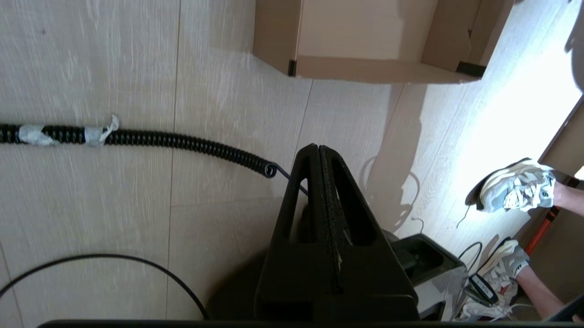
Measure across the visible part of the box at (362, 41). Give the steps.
True size ≈ 34.2 cm
Opposite edges: (253, 41), (497, 41)
Size in the image = 497 - 253 = 244 px
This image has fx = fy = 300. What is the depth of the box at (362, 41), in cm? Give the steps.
Depth = focal length × true size / size in the image = 300 × 34.2 / 244 = 42.0 cm
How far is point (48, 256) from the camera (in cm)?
39.9
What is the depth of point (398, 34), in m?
0.478
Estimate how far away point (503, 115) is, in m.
0.737
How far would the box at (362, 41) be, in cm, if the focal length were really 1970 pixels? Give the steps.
Depth = focal length × true size / size in the image = 1970 × 34.2 / 244 = 276.1 cm
